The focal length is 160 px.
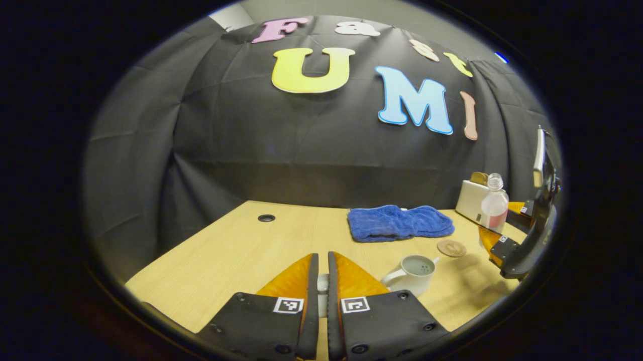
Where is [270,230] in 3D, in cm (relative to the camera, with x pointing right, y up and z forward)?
(-14.3, -14.7, 42.1)

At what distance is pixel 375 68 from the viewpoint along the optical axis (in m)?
0.496

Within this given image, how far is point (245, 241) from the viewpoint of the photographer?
13.39 inches

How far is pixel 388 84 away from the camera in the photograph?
0.510 m

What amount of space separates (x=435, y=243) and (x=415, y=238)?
6.8 cm

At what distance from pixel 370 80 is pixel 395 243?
68.7 centimetres

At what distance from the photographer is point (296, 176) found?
605mm

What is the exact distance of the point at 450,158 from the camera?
1.846 ft

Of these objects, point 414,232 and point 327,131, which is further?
point 327,131

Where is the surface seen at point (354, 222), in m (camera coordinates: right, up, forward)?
(0.102, -0.132, 0.467)

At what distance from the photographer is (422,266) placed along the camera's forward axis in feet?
0.657

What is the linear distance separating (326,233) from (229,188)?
479mm

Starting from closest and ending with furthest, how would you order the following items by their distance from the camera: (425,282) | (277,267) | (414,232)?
(425,282) → (277,267) → (414,232)

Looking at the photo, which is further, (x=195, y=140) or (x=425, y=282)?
(x=195, y=140)

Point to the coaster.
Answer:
(451, 248)

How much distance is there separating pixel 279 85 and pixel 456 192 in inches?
38.37

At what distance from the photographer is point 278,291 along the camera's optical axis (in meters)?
0.073

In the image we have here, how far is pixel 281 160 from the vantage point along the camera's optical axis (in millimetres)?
585
